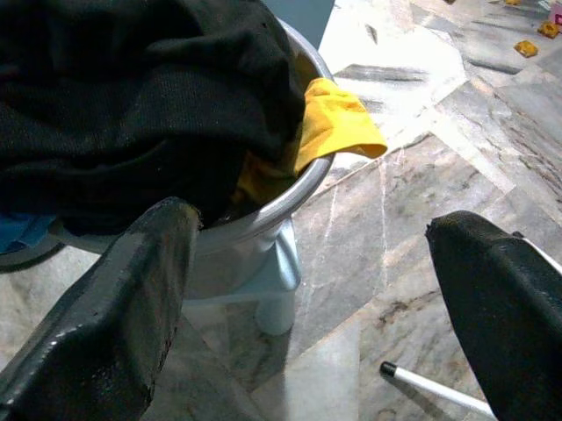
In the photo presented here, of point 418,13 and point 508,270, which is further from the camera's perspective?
point 418,13

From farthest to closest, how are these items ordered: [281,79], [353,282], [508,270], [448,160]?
[448,160] > [353,282] > [281,79] > [508,270]

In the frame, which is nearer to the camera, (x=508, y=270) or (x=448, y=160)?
(x=508, y=270)

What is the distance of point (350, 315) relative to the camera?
0.84 metres

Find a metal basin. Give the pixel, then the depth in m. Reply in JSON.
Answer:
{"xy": [264, 215], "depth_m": 0.279}

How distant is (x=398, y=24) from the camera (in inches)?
56.09

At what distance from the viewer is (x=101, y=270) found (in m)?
0.07

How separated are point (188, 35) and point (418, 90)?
1204 mm

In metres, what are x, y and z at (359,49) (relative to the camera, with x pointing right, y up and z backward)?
(0.293, 0.590, -1.319)

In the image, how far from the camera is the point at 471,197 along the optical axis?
3.425ft

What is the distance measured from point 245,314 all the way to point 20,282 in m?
0.50

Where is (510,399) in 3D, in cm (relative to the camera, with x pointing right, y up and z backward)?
(4.6, -3.8, -7.0)

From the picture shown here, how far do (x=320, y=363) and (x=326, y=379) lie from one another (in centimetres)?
3.3

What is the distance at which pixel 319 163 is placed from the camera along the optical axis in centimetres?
30.9

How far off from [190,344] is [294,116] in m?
0.63

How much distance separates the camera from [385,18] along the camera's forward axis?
4.706 feet

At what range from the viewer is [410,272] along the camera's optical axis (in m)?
0.91

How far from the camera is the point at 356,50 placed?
131.3 cm
